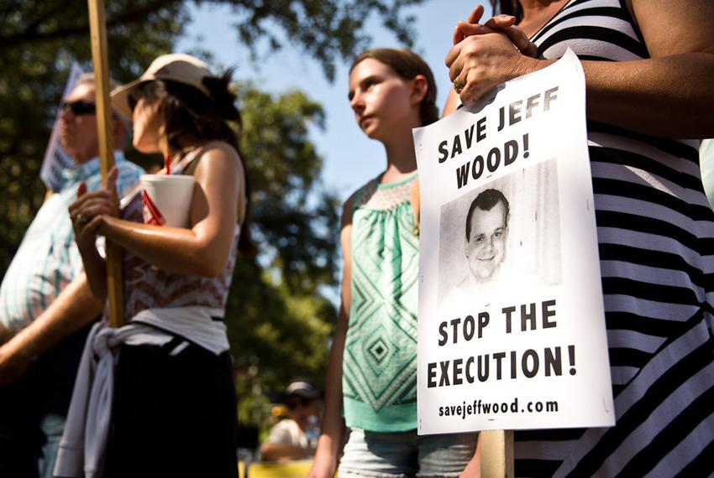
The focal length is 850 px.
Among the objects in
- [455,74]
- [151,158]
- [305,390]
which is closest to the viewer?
[455,74]

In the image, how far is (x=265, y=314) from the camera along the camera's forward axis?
58.7 feet

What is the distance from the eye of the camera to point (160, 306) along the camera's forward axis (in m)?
2.69

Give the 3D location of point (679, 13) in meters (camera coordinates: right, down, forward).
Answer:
(0.54, -0.38, 1.42)

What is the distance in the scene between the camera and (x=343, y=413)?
8.82ft

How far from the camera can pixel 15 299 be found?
11.2 feet

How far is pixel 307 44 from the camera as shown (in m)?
10.2

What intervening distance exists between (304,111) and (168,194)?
64.3 feet

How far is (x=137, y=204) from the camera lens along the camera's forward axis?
292 cm

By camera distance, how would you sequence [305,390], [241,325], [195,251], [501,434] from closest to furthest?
[501,434] → [195,251] → [305,390] → [241,325]

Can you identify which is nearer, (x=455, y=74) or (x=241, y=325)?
(x=455, y=74)

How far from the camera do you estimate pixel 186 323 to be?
2650mm

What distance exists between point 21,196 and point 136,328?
9202 millimetres

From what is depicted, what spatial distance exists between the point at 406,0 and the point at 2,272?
598cm

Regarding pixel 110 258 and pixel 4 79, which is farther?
pixel 4 79

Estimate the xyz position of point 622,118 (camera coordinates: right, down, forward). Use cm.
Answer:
(43, -20, 138)

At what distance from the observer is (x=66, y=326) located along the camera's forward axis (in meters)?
3.10

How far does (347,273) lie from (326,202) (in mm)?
18422

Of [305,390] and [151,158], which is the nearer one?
[305,390]

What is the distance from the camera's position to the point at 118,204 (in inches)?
112

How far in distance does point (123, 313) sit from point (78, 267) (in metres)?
0.69

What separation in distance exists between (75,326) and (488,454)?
86.5 inches

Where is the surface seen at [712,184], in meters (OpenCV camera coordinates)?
(0.97, -0.15, 2.32)
